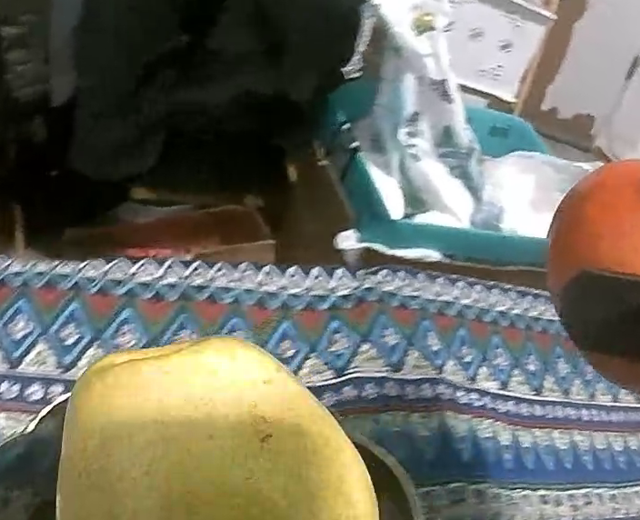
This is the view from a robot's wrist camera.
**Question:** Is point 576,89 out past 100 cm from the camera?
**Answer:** Yes.

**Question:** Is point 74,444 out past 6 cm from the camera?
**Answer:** Yes.

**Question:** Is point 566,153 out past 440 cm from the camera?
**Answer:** No.

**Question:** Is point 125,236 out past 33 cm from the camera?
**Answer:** Yes.

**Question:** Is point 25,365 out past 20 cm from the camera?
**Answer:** Yes.

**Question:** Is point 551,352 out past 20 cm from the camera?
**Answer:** Yes.

